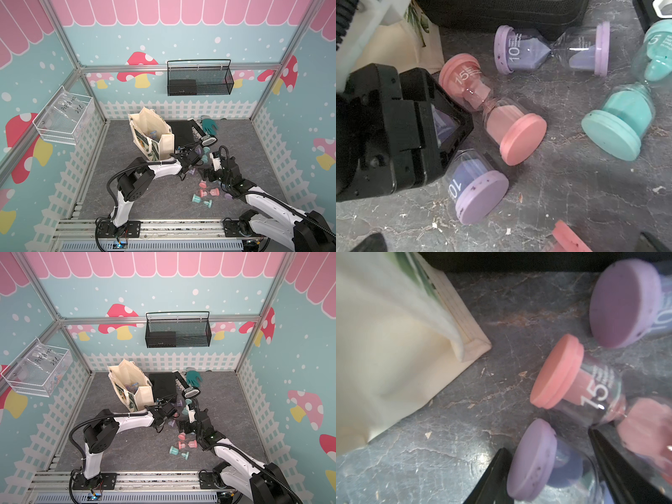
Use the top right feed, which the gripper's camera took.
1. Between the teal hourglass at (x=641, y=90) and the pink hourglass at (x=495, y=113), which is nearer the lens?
the teal hourglass
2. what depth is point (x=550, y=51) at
about 232 millimeters
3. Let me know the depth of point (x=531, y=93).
about 245 millimeters
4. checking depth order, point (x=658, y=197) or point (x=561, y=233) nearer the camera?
point (x=561, y=233)
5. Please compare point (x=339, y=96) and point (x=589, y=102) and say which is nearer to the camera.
point (x=339, y=96)
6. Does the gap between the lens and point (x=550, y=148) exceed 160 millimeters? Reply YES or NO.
YES
